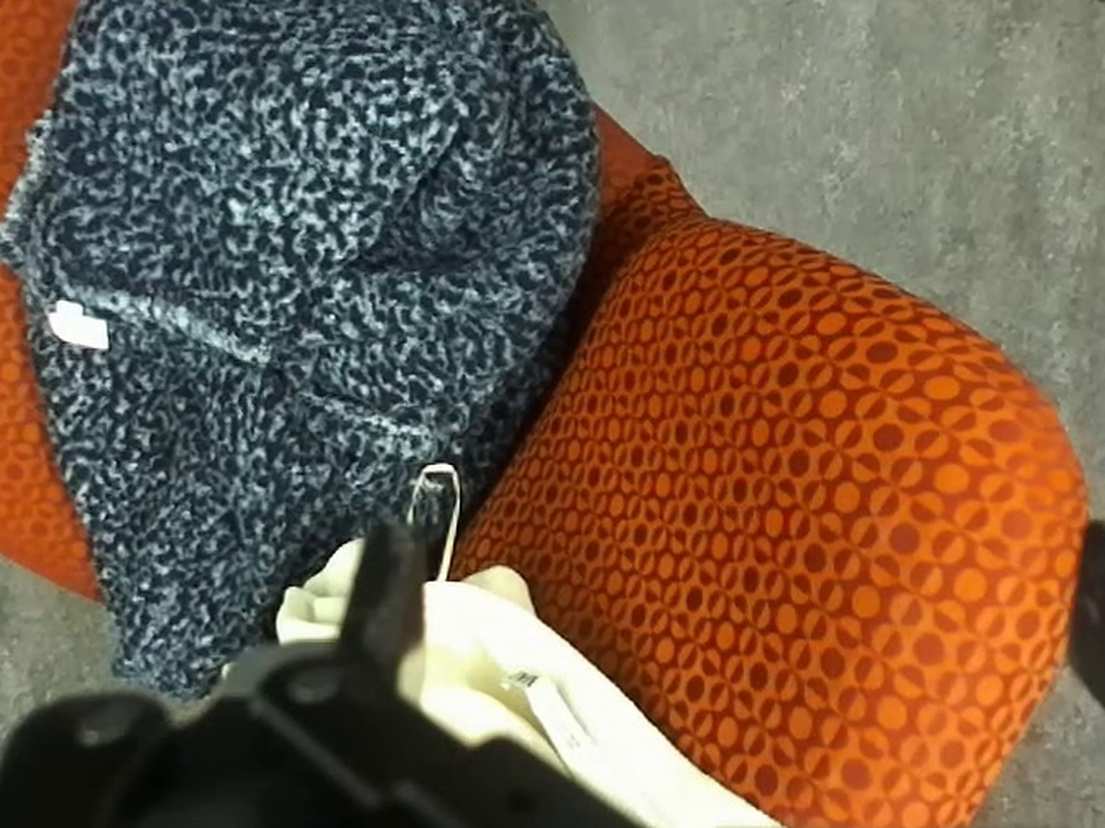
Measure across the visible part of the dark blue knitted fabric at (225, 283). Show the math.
True size ≈ 35.8 cm
Edge pixels: (12, 202), (537, 401)
Size in pixels = √((537 - 12)² + (401 - 202)²) = 561 px
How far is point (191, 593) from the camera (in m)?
0.793
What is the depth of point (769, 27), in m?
1.328
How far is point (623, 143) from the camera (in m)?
0.851
